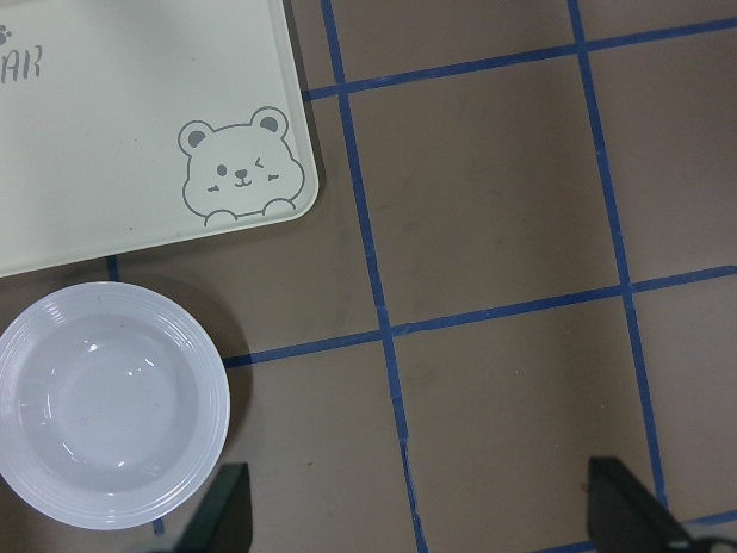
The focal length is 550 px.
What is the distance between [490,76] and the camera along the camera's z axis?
0.532 metres

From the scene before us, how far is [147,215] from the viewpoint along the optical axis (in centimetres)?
52.8

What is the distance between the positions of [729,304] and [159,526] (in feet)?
1.956

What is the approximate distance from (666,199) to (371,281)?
30.1cm

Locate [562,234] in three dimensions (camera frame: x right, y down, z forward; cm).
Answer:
(18.9, -4.1, 53.5)

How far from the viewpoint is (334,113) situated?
0.531 metres

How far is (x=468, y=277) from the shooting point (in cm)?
53.4

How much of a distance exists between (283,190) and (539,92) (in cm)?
26.7

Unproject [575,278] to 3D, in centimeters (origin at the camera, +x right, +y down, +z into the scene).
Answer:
(20.2, 0.2, 53.5)

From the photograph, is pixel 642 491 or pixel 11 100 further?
pixel 11 100

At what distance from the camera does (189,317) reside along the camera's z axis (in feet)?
1.636

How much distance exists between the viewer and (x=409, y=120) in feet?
1.744

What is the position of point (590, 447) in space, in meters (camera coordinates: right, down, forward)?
(0.218, 0.168, 0.537)

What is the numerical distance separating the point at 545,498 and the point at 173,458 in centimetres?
35.7

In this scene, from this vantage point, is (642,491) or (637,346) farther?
(637,346)

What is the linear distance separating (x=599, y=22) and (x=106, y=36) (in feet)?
1.565

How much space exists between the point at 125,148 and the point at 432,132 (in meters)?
0.293

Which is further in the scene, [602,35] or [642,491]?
[602,35]

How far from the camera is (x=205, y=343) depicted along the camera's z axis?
1.640ft

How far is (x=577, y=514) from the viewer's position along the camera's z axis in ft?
1.765

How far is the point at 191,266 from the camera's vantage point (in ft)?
1.740
